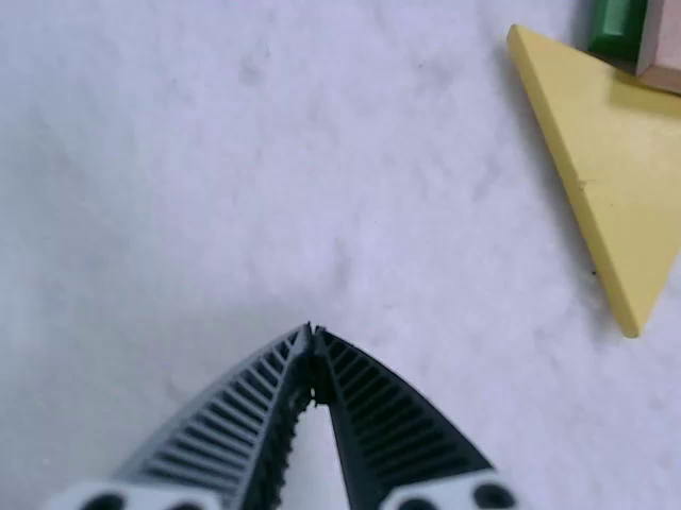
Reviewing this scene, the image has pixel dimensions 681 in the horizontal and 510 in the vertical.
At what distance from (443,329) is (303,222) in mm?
49

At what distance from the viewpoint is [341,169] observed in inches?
5.50

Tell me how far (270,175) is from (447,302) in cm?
6.2

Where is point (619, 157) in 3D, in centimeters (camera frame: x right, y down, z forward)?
(7.2, -2.5, 12.5)

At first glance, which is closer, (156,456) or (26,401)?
(156,456)

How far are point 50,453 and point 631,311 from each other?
160mm

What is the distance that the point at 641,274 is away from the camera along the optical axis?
12.1 centimetres

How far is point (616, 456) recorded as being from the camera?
4.90 inches

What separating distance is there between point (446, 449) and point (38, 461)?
0.383 feet

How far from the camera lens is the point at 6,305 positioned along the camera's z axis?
141 mm

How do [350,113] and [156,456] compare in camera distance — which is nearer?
[156,456]

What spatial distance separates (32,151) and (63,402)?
7.6 centimetres

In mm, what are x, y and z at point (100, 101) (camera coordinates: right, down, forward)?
(-73, -47, 148)

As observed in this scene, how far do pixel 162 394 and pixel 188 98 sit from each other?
0.287 ft

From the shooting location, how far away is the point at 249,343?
13.5cm

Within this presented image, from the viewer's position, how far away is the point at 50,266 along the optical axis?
5.59 inches

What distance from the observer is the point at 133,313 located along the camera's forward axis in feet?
0.45

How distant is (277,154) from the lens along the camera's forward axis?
0.466 ft

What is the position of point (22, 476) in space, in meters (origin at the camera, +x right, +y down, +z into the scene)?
(-0.089, 0.062, 0.135)

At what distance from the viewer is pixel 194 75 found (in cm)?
14.7

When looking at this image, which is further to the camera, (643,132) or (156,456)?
(643,132)
